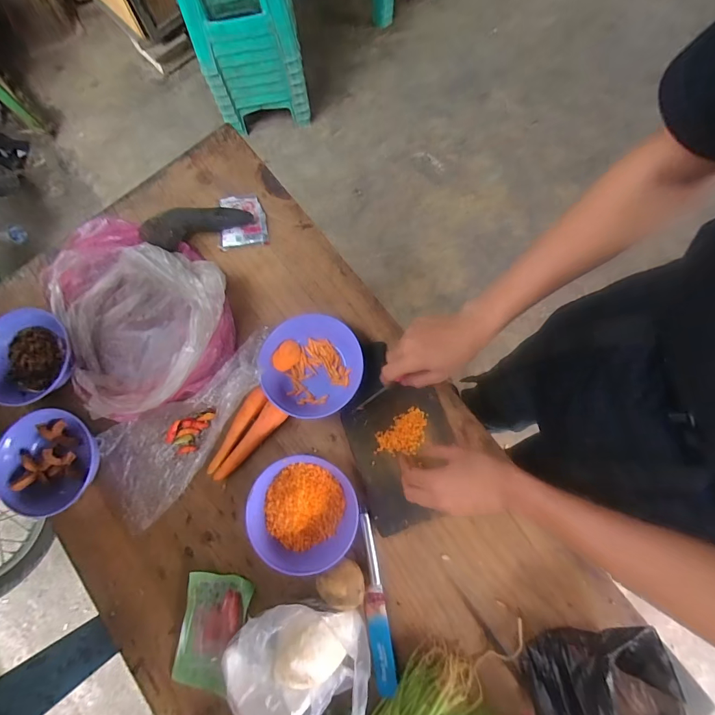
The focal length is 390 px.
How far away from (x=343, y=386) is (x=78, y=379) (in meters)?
0.41

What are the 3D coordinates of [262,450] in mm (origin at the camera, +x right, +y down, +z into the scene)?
(-145, 142, 585)

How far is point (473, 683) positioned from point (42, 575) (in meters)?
1.85

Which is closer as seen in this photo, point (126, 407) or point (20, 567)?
point (126, 407)

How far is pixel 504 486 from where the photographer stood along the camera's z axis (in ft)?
1.36

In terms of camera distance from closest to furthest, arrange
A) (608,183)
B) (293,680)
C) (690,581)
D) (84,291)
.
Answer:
(690,581)
(608,183)
(293,680)
(84,291)

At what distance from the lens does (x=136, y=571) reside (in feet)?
1.87

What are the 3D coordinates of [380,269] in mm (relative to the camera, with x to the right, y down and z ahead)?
(92, -357, 1582)

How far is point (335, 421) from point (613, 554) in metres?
0.36

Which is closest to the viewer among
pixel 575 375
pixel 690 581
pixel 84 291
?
pixel 690 581

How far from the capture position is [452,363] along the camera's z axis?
0.48m

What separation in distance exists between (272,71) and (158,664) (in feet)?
6.63

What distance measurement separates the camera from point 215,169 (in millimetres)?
712

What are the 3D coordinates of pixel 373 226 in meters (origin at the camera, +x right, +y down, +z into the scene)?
(0.066, -0.557, 1.654)

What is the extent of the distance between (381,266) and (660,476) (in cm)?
133.8

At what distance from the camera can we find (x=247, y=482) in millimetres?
578

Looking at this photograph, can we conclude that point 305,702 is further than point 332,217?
No

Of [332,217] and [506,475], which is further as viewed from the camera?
[332,217]

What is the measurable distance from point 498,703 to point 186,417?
581 millimetres

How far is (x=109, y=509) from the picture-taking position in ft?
1.97

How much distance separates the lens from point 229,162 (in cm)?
71.0

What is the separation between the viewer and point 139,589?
565mm

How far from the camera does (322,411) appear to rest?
54.1cm
